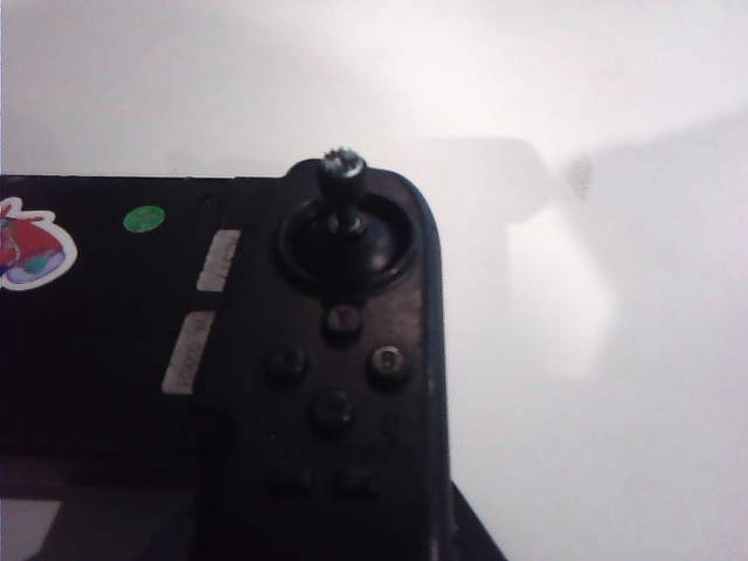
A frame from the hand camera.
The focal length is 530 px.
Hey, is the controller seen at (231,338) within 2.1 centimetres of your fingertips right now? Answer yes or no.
No
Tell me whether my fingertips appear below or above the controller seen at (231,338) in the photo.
Below
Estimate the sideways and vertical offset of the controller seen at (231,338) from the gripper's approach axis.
1.8 centimetres left, then 2.3 centimetres up
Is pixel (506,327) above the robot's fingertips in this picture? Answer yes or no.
Yes
